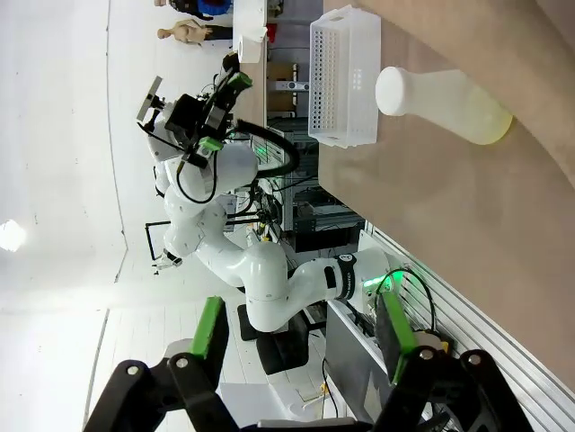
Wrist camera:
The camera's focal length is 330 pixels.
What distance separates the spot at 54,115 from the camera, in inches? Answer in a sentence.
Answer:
From the lens, the spot at 54,115 is about 141.2 inches away.
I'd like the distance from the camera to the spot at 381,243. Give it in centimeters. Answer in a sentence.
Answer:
The camera is separated from the spot at 381,243 by 88.8 centimeters.
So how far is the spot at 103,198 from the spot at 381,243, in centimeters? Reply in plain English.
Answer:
Straight-line distance, the spot at 103,198 to the spot at 381,243: 439.7 centimeters.
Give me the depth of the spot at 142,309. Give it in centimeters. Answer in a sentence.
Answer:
In this image, the depth of the spot at 142,309 is roughly 340.5 centimeters.
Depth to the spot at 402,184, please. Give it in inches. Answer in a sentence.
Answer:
The estimated depth of the spot at 402,184 from the camera is 22.7 inches.
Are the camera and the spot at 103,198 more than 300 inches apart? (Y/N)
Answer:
N
